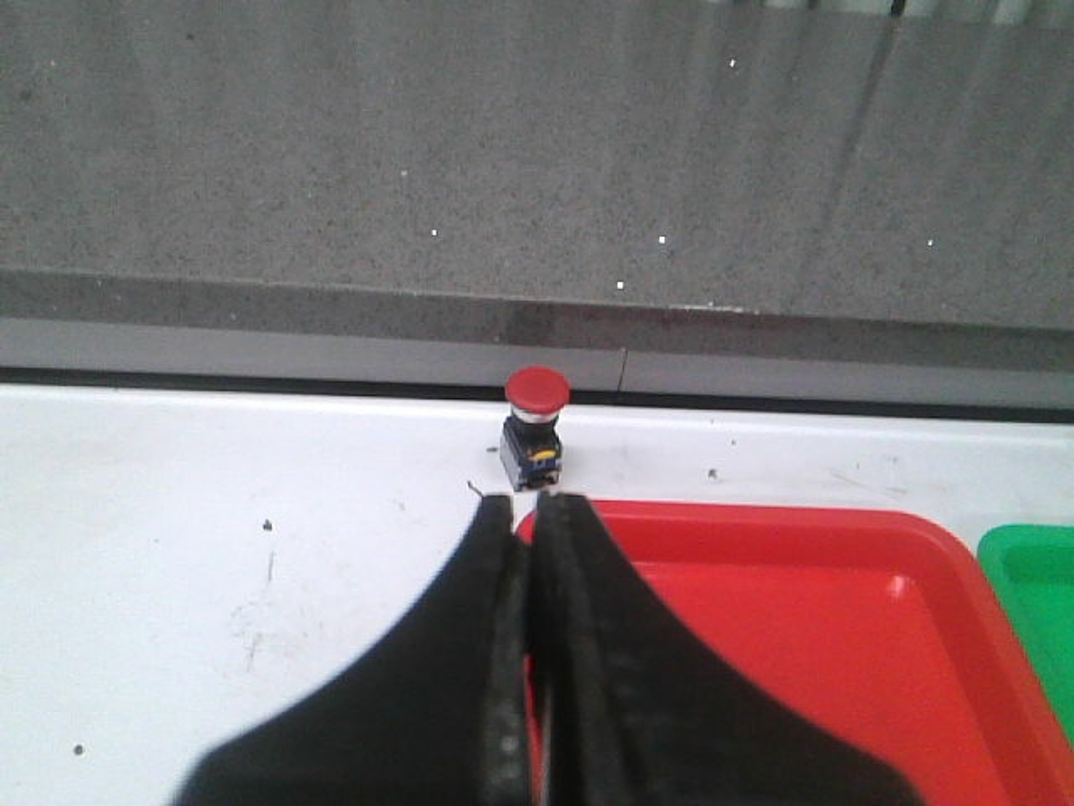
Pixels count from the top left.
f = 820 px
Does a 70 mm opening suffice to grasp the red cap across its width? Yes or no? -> yes
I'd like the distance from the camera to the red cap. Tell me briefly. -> The distance between the lens and the red cap is 481 mm.
